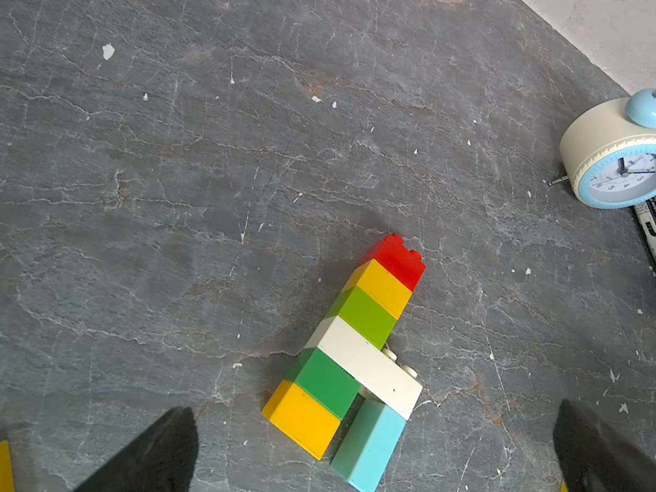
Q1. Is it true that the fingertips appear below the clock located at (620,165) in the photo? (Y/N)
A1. Y.

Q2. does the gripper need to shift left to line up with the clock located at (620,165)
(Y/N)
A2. N.

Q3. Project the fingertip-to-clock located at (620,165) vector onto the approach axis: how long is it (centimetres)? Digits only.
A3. 24.1

